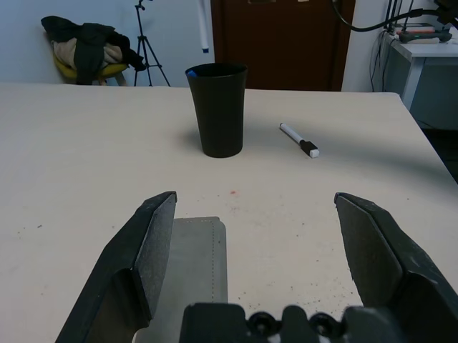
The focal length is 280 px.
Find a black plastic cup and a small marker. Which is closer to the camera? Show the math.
Black plastic cup: pixel (217, 83), depth ~ 33.0 cm
Small marker: pixel (309, 148), depth ~ 38.8 cm
Comparison: 33.0 < 38.8
Answer: black plastic cup
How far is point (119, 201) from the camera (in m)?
0.325
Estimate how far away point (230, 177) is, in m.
0.354
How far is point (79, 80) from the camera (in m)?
1.387
